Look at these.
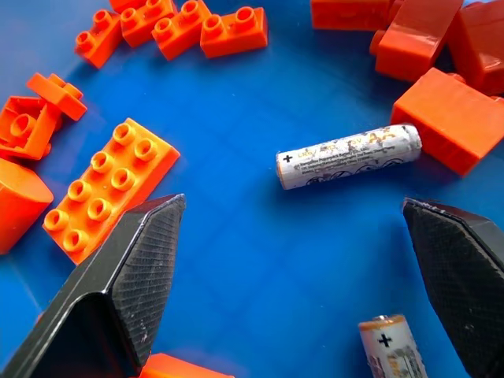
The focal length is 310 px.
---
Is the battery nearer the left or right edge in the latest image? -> Right
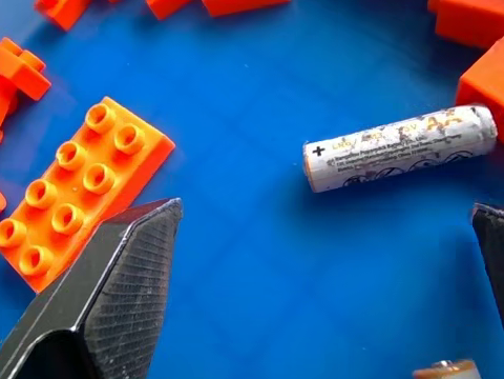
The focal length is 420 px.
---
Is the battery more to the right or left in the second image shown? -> Right
